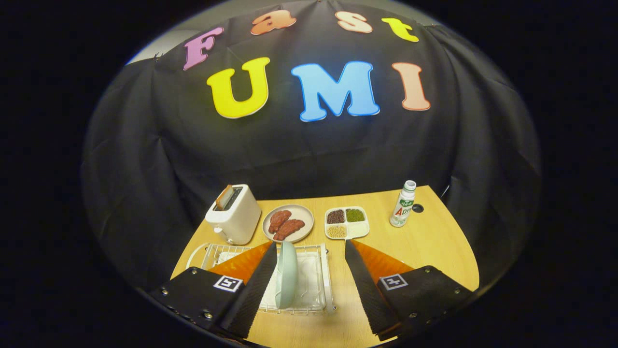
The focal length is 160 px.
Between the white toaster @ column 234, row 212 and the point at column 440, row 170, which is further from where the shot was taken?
point at column 440, row 170

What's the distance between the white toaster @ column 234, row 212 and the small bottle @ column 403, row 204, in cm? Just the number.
52.2

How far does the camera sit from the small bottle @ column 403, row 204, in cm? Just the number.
41.5

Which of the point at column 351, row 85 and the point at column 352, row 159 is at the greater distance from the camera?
point at column 352, row 159

